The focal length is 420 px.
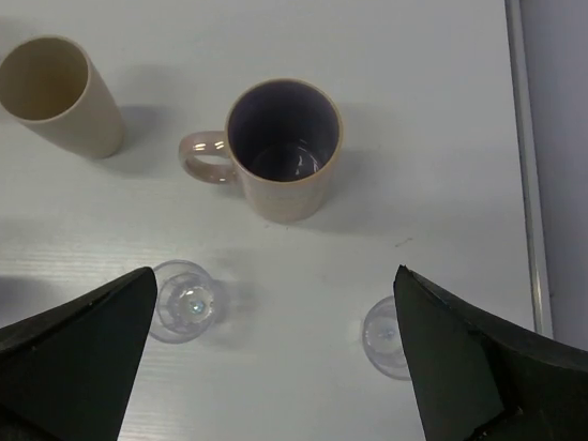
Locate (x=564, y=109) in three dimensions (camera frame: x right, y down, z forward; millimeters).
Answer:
(269, -110, 419)

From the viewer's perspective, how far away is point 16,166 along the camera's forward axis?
16.51 inches

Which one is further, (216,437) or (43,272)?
(43,272)

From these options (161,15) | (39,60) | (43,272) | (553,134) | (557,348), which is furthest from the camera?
(161,15)

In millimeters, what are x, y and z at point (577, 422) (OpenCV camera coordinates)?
(38, 27, 55)

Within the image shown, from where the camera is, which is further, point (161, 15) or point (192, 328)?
point (161, 15)

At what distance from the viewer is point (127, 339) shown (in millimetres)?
124

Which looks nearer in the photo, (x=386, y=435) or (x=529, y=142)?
(x=386, y=435)

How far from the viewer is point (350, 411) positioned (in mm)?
368

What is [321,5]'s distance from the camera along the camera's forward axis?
1.542 ft

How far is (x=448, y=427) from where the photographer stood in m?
0.10

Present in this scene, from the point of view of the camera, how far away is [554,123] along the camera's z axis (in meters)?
0.43

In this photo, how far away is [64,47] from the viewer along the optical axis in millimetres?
343

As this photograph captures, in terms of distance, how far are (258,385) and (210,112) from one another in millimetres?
272

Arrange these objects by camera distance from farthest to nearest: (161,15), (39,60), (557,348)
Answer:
(161,15)
(39,60)
(557,348)

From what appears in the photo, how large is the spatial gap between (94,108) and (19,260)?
172 millimetres

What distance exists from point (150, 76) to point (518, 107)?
39.4cm

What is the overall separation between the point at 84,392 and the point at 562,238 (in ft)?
1.45

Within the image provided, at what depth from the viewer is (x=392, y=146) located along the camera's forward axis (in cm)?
43.0

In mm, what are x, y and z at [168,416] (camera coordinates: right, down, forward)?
(-111, 173, 364)

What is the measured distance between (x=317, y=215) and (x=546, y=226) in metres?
0.24

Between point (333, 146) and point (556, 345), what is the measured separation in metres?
0.27

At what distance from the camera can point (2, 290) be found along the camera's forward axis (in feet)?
1.27
